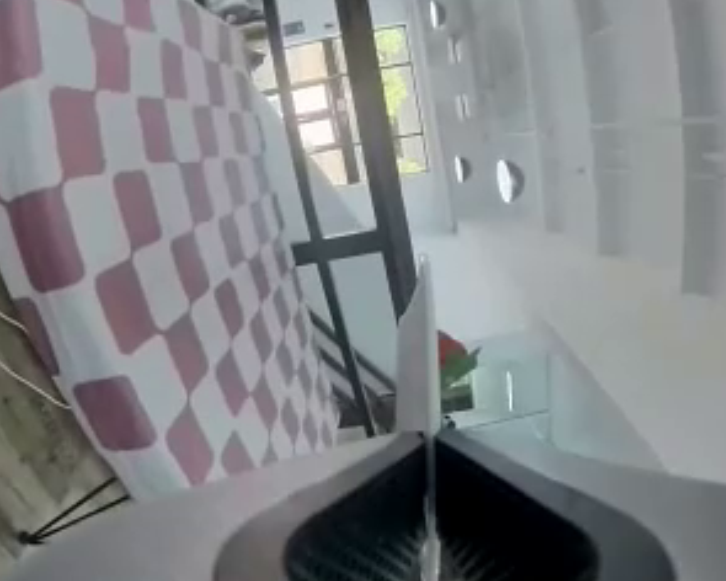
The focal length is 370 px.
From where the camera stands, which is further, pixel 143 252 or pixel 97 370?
pixel 143 252

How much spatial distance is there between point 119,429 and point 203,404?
0.418ft

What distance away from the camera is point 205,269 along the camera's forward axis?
0.535 m

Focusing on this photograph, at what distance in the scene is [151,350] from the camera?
0.396m

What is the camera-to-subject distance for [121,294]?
0.362 meters

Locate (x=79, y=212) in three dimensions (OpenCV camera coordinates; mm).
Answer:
(-272, -68, 313)

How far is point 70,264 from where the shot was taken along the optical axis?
30.2cm

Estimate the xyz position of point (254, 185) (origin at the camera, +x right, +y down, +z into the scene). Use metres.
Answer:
(-0.228, -0.214, 0.749)

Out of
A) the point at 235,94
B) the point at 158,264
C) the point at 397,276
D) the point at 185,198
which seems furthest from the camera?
the point at 397,276

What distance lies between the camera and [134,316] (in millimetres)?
376

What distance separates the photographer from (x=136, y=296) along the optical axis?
38.4cm

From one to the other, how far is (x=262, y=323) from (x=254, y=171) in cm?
32.2

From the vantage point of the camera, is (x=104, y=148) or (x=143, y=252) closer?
(x=104, y=148)

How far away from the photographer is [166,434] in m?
0.389

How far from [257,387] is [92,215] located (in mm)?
396

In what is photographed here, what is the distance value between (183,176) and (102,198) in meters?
0.171

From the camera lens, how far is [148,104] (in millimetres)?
420

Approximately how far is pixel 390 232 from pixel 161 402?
0.661 metres

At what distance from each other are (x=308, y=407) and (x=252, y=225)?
43.3 centimetres

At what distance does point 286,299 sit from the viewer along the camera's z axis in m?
0.841

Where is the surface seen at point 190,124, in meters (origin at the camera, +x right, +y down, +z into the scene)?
(-0.272, -0.250, 0.524)

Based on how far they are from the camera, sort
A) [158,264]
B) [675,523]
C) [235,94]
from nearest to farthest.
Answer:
[675,523] → [158,264] → [235,94]

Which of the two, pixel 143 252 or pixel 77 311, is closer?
pixel 77 311
